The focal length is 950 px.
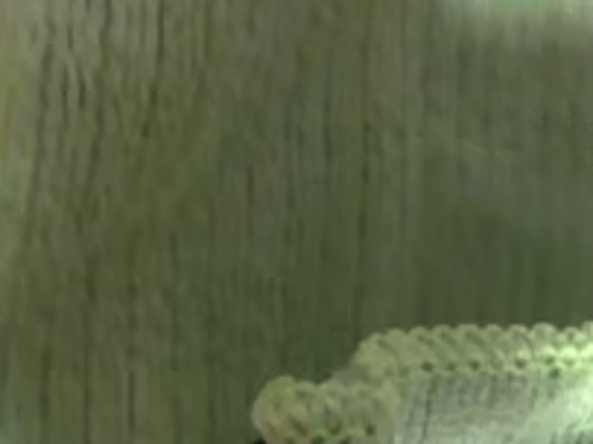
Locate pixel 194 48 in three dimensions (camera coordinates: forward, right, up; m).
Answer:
(0.156, -0.017, 0.029)

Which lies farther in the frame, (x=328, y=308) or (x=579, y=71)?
(x=579, y=71)

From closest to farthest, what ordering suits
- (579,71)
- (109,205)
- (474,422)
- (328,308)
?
(474,422) < (109,205) < (328,308) < (579,71)

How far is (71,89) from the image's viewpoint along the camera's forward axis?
0.147 metres

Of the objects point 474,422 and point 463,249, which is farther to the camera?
point 463,249

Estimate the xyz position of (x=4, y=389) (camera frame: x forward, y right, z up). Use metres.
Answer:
(0.152, -0.046, -0.026)

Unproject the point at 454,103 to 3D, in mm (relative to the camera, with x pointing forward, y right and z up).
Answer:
(188, 31, 24)

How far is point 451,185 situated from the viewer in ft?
0.621

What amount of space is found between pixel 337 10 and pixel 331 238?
4.2 cm

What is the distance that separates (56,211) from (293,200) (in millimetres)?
43

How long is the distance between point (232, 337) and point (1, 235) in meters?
0.043

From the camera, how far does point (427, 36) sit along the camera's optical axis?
0.183 meters

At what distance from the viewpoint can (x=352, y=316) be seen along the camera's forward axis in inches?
7.09

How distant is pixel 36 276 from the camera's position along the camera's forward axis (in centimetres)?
15.1

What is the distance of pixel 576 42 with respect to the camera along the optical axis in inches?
7.94

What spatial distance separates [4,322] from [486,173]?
98 millimetres

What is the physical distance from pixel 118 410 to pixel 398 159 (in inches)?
2.73

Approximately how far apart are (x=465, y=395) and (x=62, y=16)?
8.2cm

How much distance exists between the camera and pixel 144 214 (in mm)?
156

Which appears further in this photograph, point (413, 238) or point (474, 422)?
point (413, 238)

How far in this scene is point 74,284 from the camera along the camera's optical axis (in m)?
0.153

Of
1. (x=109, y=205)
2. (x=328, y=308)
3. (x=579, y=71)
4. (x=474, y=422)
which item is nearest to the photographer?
(x=474, y=422)

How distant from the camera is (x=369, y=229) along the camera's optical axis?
0.593ft
